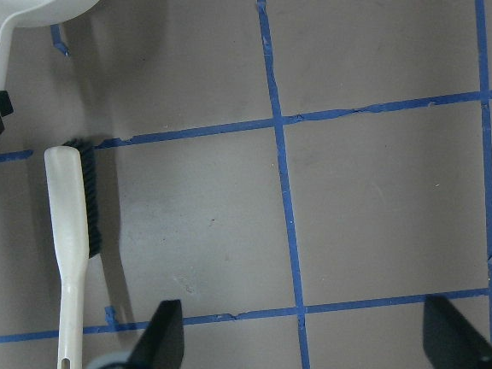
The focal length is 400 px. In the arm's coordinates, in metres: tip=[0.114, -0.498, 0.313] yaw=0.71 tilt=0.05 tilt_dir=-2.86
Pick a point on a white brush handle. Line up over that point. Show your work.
White brush handle: pixel (62, 160)
Where the gripper would land: (294, 188)
Error right in the picture ≈ -0.249 m
Error up in the picture ≈ 0.042 m
Picture right, in the arm's axes = (cos(yaw), sin(yaw)) = (cos(0.71), sin(0.71)) = (0.758, 0.652)
Picture up, in the arm's axes = (-sin(yaw), cos(yaw)) = (-0.652, 0.758)
Move = error right · picture right + error up · picture up = -0.249 · (0.758, 0.652) + 0.042 · (-0.652, 0.758) = (-0.216, -0.131) m
New position = tip + move = (0.114, -0.498) + (-0.216, -0.131) = (-0.102, -0.629) m
Length of the move = √((-0.216)² + (-0.131)²) = 0.253 m
Already lined up (within 0.02 m)? 0.253 ≥ 0.02, so no
